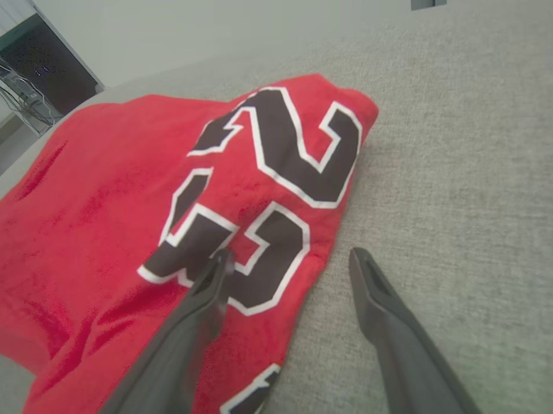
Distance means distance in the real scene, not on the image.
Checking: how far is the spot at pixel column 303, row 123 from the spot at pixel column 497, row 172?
8.7 cm.
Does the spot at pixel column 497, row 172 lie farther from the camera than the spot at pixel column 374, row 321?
Yes.
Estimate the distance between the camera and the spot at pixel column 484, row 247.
10.2 cm.
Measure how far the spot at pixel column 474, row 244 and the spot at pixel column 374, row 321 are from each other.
5.8 cm.
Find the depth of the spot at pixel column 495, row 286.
9.2 cm.
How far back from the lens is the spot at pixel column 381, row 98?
18.5 cm.
